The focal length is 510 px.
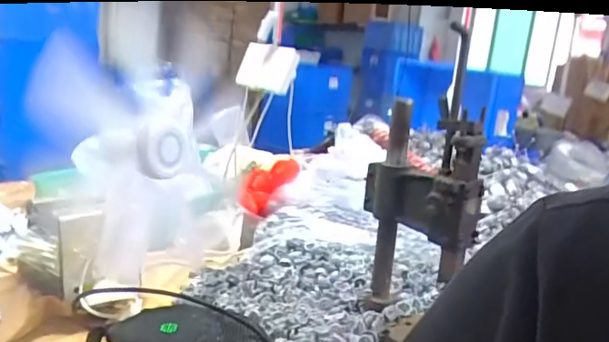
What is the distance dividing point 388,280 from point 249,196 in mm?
392

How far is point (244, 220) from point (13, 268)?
0.418 m

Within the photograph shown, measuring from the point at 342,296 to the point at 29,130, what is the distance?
7.689 feet

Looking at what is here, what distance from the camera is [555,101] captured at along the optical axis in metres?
2.310

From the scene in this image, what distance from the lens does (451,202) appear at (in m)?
0.657

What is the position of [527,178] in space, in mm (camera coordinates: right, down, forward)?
(608, 21, 1387)

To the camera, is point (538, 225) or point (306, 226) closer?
point (538, 225)

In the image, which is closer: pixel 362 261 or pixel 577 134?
pixel 362 261

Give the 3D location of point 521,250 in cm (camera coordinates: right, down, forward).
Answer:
(8.6, 3.1, 20.1)

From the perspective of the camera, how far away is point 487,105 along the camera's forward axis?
194.0 cm

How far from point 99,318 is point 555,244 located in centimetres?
65.0

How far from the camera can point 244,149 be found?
131.1 cm

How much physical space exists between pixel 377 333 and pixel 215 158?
805 millimetres

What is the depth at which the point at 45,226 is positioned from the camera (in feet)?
2.347

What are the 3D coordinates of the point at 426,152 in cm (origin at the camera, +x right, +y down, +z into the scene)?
(48.8, -7.4, 203.1)

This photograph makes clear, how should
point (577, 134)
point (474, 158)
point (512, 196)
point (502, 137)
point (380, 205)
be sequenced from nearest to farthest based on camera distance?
1. point (474, 158)
2. point (380, 205)
3. point (512, 196)
4. point (502, 137)
5. point (577, 134)

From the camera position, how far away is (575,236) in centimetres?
19.3

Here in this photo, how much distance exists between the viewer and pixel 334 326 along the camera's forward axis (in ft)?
2.344

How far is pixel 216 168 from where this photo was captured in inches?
56.51

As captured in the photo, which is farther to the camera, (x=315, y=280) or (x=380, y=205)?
(x=315, y=280)

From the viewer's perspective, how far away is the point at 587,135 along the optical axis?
2.393 m

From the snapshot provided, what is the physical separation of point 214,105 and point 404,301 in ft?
2.735

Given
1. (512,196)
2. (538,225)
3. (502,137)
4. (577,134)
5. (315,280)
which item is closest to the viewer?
(538,225)
